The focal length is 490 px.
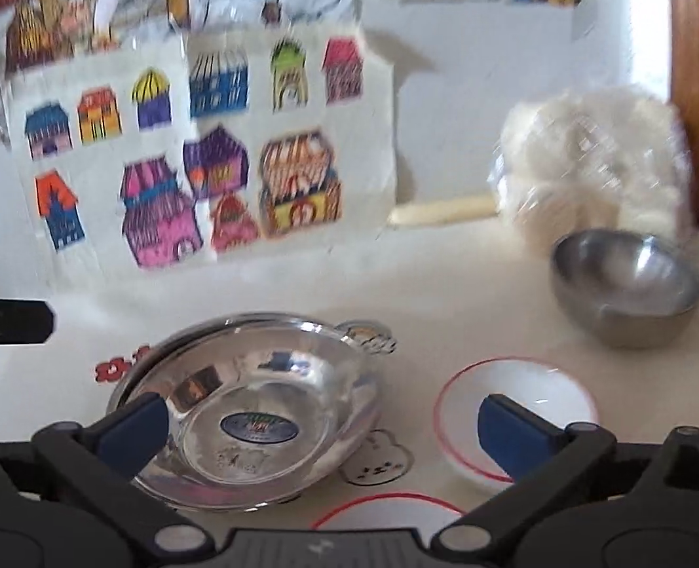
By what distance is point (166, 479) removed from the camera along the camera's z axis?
0.753ft

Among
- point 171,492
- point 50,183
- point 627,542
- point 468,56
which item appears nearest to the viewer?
point 627,542

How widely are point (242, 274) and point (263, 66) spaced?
7.73 inches

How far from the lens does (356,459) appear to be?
0.872 ft

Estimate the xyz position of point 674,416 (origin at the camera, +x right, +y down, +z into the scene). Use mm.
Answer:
(212, 85, 255)

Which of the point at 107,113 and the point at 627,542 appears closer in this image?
the point at 627,542

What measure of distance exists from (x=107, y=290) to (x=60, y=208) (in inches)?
3.79

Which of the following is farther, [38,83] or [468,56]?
[468,56]

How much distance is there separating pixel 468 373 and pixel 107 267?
373 mm

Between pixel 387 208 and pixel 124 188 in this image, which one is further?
pixel 387 208

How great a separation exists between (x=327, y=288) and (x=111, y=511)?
36.7 centimetres

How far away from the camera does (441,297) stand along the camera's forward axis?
399 millimetres

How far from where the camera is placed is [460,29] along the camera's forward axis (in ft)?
1.43

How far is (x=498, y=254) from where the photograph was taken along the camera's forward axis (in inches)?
17.52

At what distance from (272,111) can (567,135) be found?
10.66 inches

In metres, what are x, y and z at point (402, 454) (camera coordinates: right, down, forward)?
(0.031, 0.098, 0.266)

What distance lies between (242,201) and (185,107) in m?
0.11

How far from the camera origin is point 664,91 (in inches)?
18.31

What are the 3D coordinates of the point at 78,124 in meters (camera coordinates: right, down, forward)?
(-0.248, -0.148, 0.379)

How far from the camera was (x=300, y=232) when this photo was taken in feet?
1.61

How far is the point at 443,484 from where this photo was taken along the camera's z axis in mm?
245

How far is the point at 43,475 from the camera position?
0.07 meters

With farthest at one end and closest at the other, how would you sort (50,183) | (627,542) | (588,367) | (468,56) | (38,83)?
(468,56) → (50,183) → (38,83) → (588,367) → (627,542)
